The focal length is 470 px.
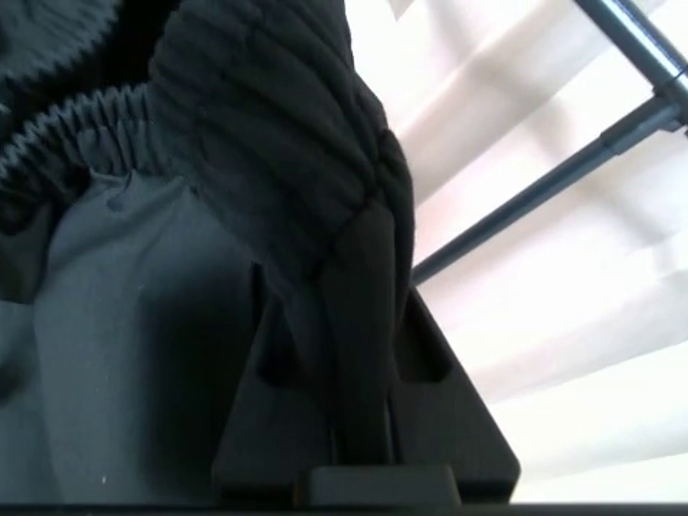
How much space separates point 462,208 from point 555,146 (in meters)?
0.152

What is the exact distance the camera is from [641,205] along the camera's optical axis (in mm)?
634

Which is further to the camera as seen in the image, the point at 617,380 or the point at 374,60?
the point at 617,380

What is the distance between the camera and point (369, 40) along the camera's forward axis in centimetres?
52.8

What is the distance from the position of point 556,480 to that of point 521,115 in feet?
2.320

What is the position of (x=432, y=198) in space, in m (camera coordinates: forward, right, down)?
(0.730, 0.134, -0.092)

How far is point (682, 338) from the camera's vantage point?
2.258 ft

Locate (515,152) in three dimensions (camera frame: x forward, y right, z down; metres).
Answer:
(0.642, 0.228, -0.141)

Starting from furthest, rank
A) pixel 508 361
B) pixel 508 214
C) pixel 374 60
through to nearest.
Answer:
pixel 508 361 > pixel 374 60 > pixel 508 214

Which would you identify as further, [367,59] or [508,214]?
[367,59]

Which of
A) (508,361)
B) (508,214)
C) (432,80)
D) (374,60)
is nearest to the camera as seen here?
(508,214)

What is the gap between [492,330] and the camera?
0.824 meters

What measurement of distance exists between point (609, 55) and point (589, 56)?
0.020 m

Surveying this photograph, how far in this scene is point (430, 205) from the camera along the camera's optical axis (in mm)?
734

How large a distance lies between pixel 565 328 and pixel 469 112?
14.64 inches

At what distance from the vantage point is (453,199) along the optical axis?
714 mm

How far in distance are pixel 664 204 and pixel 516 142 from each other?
0.196 m

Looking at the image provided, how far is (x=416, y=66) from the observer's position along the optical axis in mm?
676

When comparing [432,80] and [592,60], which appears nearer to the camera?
[592,60]

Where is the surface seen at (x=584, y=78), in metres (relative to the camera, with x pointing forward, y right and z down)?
(0.571, 0.282, -0.212)

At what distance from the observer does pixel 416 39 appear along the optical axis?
640mm

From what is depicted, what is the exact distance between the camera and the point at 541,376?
2.718 ft

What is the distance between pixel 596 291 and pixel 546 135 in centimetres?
25.2
